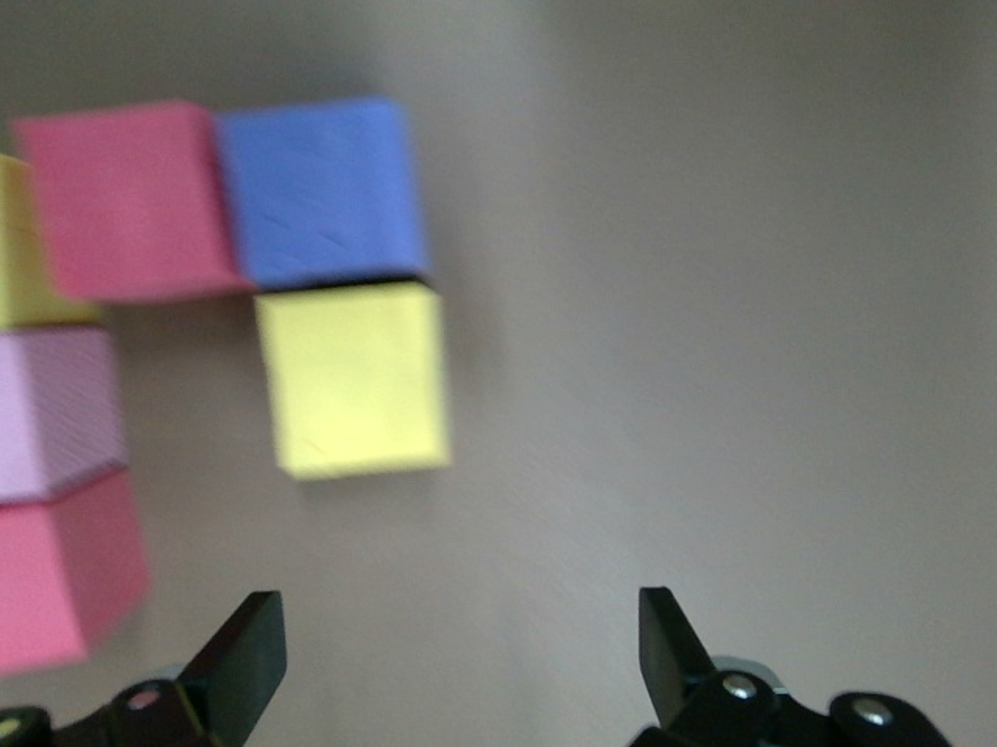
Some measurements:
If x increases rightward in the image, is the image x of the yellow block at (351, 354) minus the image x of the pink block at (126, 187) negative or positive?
Positive.
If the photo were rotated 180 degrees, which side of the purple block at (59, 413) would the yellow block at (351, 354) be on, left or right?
Left.
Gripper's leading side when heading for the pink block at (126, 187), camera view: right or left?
Left.
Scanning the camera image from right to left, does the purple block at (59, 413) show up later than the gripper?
Yes.
